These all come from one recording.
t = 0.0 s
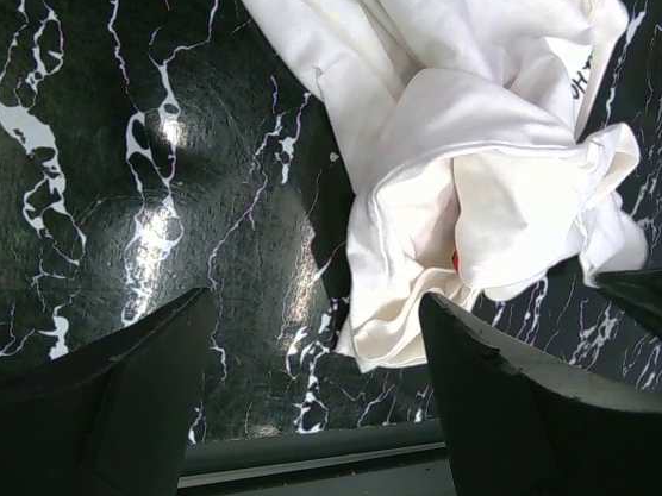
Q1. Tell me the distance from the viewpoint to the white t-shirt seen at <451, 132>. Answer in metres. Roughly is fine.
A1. 0.22 m

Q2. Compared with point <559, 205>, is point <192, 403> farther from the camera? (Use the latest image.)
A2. no

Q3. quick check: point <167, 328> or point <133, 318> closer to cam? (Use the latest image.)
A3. point <167, 328>

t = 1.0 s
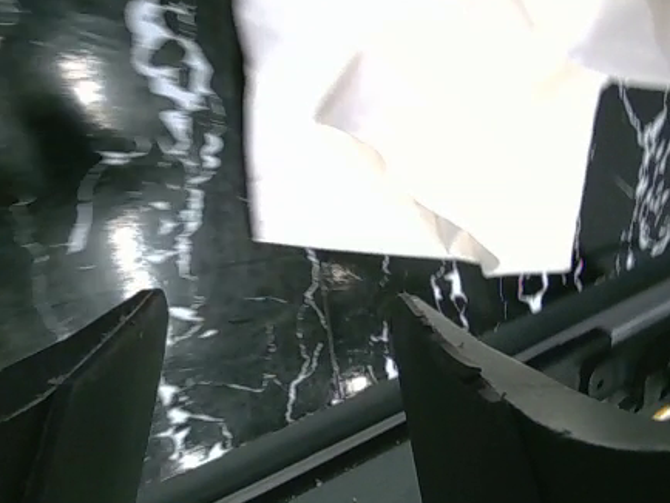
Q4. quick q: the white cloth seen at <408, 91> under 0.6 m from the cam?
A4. yes

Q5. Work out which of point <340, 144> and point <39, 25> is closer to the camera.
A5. point <39, 25>

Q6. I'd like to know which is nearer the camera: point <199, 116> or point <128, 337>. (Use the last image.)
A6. point <128, 337>

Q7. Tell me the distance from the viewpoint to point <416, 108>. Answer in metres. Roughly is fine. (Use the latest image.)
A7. 0.27 m

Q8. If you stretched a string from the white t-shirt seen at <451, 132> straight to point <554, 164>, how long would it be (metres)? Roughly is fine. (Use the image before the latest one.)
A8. 0.07 m

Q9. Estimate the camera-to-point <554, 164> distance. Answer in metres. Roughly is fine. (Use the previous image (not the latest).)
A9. 0.25 m

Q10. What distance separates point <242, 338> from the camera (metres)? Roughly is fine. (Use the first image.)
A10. 0.29 m

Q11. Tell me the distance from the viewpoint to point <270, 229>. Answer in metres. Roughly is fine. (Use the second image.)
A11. 0.26 m

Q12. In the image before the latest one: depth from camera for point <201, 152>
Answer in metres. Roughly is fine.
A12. 0.24 m

